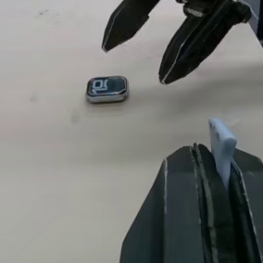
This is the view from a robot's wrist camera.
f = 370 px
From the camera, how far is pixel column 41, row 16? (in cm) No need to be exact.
About 52 cm
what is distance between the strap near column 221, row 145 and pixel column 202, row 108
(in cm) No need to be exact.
About 25 cm
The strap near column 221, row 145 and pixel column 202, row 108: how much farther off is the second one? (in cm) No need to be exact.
About 24 cm
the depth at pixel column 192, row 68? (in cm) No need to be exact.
About 30 cm
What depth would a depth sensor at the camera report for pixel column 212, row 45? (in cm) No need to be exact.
About 29 cm
